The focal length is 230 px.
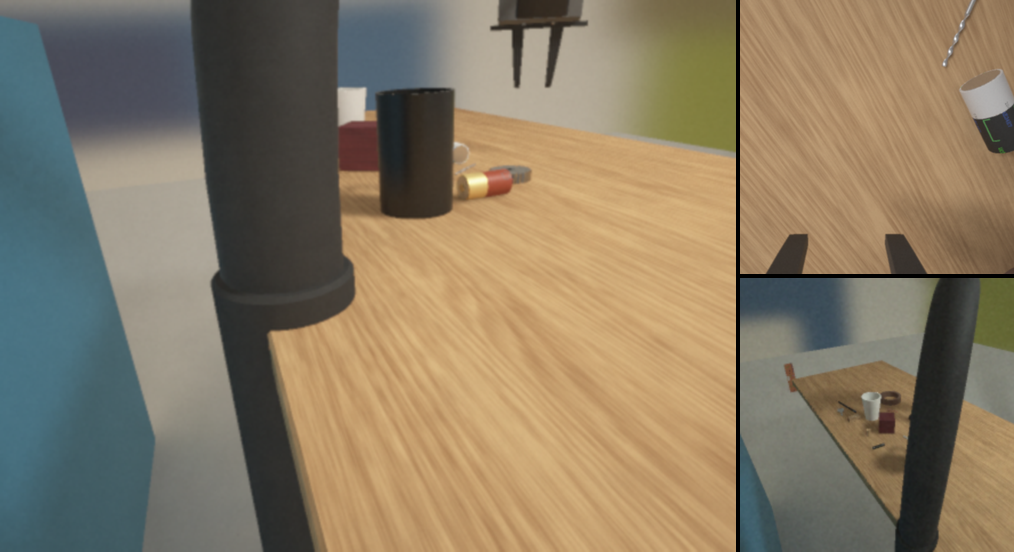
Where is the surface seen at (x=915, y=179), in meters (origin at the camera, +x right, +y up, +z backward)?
(0.030, -0.034, -0.189)

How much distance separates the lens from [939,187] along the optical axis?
194 mm

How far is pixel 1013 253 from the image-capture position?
0.222 metres

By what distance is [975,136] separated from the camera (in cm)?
18.6

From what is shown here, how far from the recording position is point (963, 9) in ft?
0.528

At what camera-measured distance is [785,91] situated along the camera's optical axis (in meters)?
0.158

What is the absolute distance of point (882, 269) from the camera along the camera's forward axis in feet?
0.690

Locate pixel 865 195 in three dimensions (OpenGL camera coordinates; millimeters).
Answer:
(-10, -48, -187)

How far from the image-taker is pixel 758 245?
0.187 m

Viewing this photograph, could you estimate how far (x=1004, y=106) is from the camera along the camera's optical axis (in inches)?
6.07

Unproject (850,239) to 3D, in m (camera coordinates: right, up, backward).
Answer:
(-0.023, -0.089, -0.197)

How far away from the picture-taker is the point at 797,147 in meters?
0.169
